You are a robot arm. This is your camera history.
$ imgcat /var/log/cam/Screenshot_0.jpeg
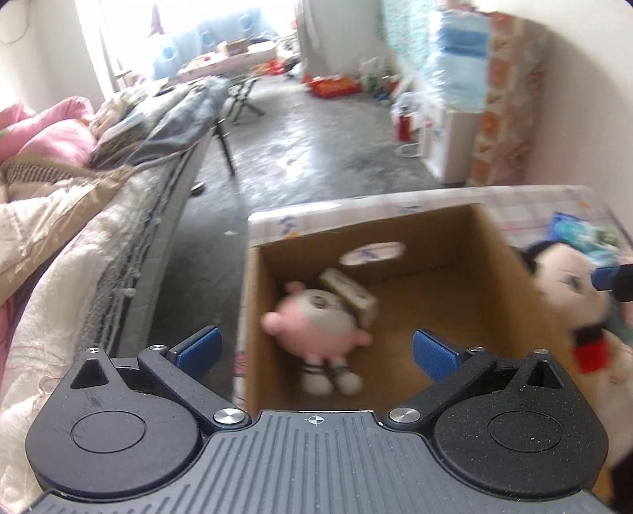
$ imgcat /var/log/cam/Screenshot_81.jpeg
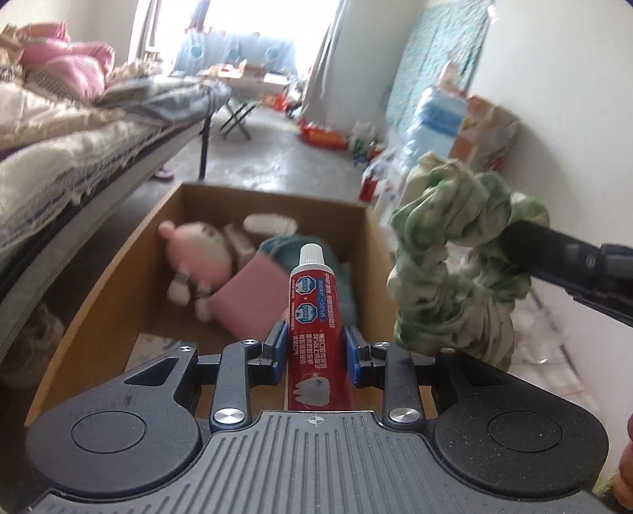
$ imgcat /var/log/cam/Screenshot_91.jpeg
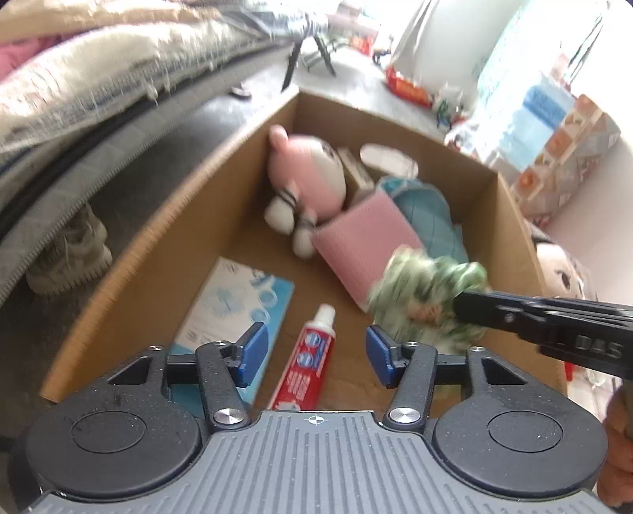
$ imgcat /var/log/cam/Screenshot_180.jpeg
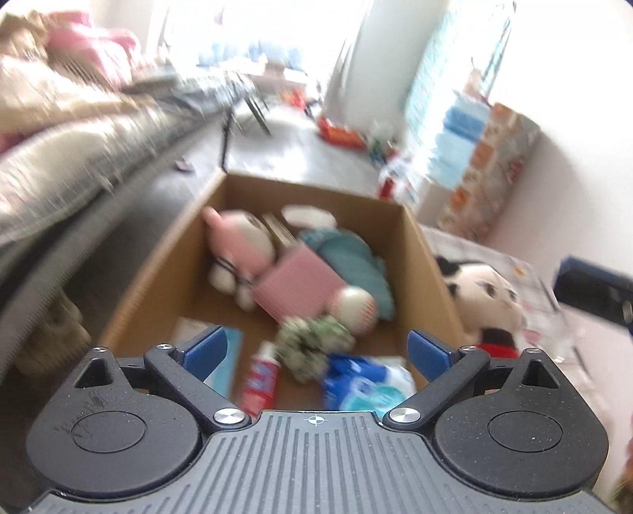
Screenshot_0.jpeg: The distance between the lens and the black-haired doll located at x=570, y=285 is 0.240 metres.
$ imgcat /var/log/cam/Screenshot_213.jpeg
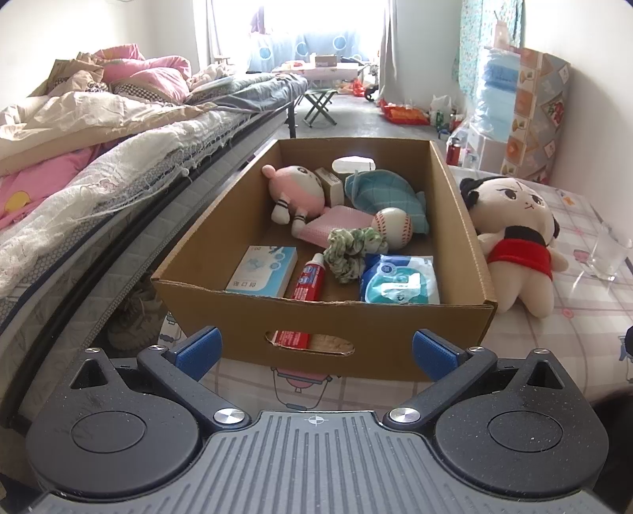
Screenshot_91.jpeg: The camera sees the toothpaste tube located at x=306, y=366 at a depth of 0.209 metres.
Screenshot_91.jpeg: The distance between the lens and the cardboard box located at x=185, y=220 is 0.165 metres.
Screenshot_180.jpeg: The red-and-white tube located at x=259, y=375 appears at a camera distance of 0.273 metres.
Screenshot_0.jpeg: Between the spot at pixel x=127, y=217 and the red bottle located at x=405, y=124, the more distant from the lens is the red bottle located at x=405, y=124.
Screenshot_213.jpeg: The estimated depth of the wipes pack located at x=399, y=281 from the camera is 0.285 metres.
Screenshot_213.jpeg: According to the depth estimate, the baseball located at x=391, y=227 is 0.378 metres from the camera.
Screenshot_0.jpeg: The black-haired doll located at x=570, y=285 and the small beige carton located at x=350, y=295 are 0.262 metres apart.
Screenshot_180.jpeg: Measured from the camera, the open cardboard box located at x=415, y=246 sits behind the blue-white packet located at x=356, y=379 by 0.108 metres.
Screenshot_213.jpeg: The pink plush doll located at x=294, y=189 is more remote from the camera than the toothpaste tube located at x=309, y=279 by 0.092 metres.
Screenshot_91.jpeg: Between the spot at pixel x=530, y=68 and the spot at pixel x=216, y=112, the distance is 1.751 metres.
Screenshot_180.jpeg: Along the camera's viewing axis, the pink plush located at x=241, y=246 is 0.353 metres out.
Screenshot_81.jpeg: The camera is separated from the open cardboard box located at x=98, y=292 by 0.206 metres.
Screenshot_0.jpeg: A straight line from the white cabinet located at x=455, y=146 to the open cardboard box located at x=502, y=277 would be 0.966 metres long.
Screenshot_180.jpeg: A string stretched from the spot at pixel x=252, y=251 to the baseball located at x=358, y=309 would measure 0.147 metres.
